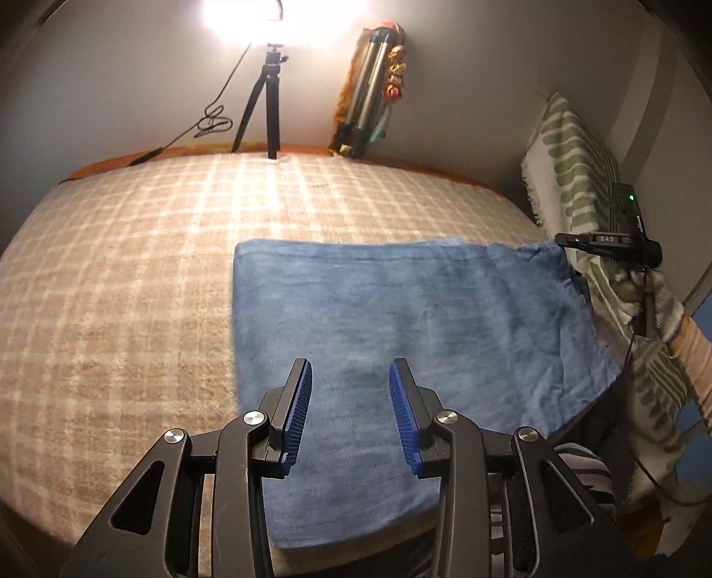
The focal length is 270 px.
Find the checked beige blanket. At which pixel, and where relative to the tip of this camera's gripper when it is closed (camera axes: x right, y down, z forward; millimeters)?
[134, 276], offset (-226, -56, 92)

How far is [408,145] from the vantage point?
61.2 centimetres

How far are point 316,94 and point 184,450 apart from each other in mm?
617

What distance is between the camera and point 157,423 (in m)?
0.15

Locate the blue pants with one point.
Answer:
[401, 320]

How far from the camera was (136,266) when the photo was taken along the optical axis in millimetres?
232

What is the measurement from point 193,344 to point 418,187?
526 mm

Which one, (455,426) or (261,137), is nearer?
(455,426)

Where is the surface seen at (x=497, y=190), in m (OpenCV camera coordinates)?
(0.469, -0.345, 0.759)

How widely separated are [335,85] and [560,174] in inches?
25.61

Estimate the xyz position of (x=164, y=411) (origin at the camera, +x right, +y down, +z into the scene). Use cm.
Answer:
(-13.4, 8.2, 15.3)

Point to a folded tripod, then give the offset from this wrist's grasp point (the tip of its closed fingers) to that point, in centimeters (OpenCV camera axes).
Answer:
(365, 89), offset (2.9, -46.0, 32.2)

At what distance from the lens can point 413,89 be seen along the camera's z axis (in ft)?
1.62

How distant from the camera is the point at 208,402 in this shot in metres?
0.17

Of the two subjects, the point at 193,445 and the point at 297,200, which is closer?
the point at 193,445

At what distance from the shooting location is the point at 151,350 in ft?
0.59

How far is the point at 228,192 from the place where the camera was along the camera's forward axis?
375 mm

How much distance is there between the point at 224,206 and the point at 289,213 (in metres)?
0.09

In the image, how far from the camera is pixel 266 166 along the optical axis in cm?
46.9

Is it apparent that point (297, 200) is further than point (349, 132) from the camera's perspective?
No
